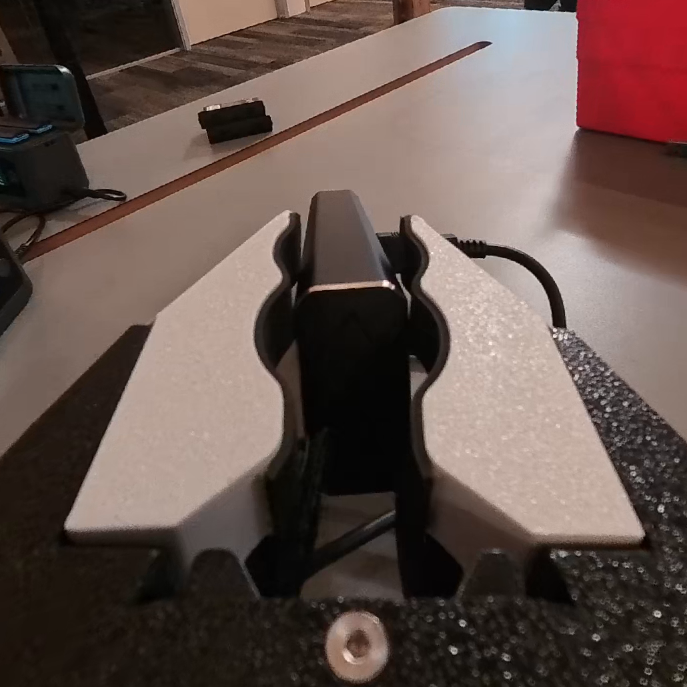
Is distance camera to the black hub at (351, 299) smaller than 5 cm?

no

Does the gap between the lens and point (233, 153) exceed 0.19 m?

yes

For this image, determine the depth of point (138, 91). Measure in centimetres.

The depth is 304.8 cm.

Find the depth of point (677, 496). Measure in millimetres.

I'd say 70 mm.

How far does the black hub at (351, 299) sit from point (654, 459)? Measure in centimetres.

About 5.5 cm, straight-line.

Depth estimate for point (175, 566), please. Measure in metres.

0.068 m or so.

